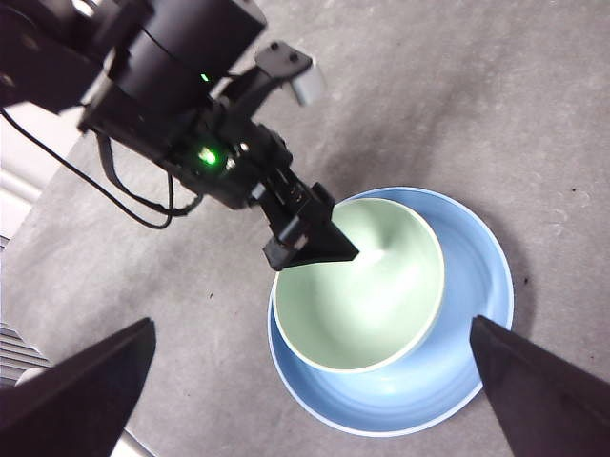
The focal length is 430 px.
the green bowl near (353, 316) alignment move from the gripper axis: Right 34 mm and down 130 mm.
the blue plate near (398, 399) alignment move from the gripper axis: Right 62 mm and down 160 mm.
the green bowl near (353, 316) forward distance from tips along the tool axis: 207 mm.
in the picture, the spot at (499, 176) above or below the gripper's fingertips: Above.
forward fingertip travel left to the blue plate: 145 mm.
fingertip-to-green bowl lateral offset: Right 34 mm.
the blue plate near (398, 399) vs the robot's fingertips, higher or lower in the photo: Lower.
